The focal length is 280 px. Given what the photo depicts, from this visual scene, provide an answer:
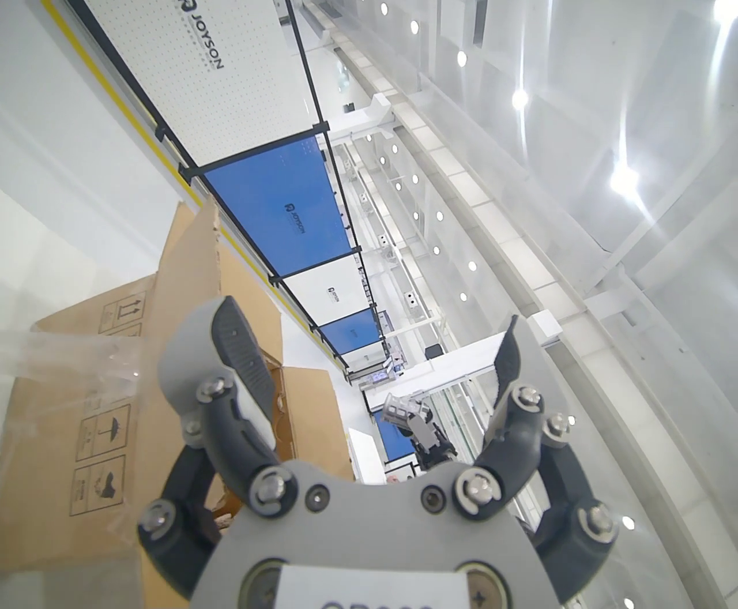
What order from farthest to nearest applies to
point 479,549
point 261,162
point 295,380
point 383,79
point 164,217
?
point 383,79, point 261,162, point 164,217, point 295,380, point 479,549

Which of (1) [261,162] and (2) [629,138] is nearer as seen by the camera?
(1) [261,162]

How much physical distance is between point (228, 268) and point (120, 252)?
1.310 m

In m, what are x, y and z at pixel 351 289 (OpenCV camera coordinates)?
(-0.373, -0.231, 4.207)

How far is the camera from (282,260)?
3293mm

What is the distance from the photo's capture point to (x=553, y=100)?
12.968 feet

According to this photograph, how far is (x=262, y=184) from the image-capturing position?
2422mm

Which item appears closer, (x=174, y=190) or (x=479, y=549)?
(x=479, y=549)

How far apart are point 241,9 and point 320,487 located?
2400mm

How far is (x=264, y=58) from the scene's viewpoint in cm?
171.2

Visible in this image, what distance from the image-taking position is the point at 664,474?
3.569 metres

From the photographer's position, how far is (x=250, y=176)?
2323 mm

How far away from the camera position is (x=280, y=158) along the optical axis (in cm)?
228.9

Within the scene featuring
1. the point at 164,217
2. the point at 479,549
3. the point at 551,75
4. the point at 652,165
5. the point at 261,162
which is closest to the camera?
the point at 479,549

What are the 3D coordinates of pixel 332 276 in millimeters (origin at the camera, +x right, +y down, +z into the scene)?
(-594, -394, 3816)

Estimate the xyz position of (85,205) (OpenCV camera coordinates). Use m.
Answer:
(-1.277, -0.435, 1.122)

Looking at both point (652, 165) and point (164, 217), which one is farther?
point (652, 165)

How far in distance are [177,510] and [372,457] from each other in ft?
7.289

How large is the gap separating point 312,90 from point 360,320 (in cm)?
355.6

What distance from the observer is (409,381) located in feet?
18.869

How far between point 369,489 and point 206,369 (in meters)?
0.058

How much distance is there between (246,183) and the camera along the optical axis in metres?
2.370

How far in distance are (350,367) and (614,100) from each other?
21.121 ft
